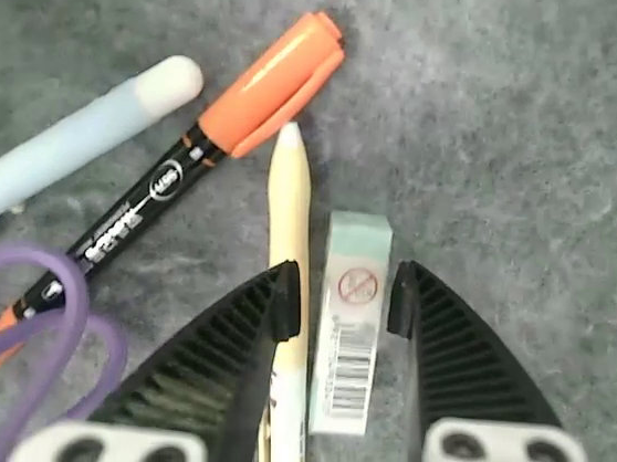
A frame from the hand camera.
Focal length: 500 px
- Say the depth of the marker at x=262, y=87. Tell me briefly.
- I'd say 12.0cm.
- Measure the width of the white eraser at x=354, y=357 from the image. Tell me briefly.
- Somewhere near 1.6cm.
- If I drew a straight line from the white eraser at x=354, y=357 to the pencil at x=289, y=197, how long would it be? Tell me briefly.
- 4.5cm or so.
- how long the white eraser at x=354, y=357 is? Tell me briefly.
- It measures roughly 6.0cm.
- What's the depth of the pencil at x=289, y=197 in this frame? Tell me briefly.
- I'd say 12.7cm.
